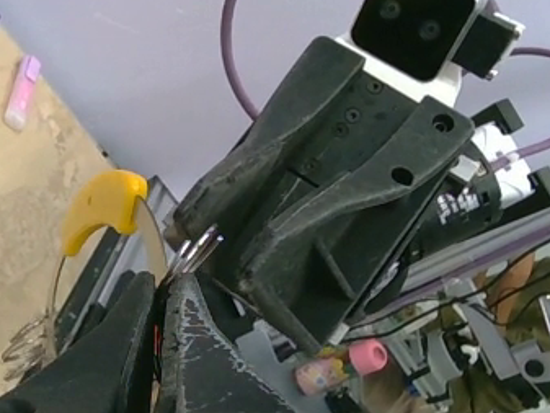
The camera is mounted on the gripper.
From the viewpoint of this photo, pixel 433,53 is 259 millimeters away.
In camera coordinates, pixel 483,214 has a depth of 324 millimeters.
The range from the camera to pixel 188,314 is 111 millimeters.
The distance between the lens and pixel 164,170 is 838 millimeters.
Judging by eye, pixel 338,56 is 237 millimeters from the camera.
A straight line from pixel 483,214 to pixel 164,170 would be 574 millimeters long.
The depth of pixel 333,103 is 234 millimeters.
